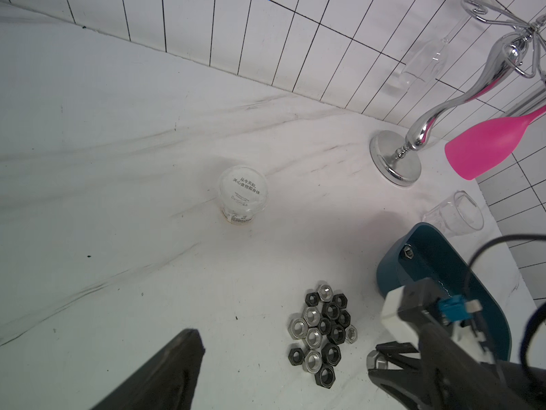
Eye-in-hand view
Check whether the distance from the camera to point column 221, row 25 is below 90 centimetres. Reply YES or NO.
Answer: YES
Check whether the distance from the camera to point column 363, row 212 is below 100 centimetres. Reply YES or NO.
Answer: YES
Check whether the distance from the camera to point column 311, row 158 is below 20 centimetres. Reply YES or NO.
Answer: NO
Check whether the distance from the camera to point column 128, row 270 is below 50 centimetres. Reply YES or NO.
Answer: YES
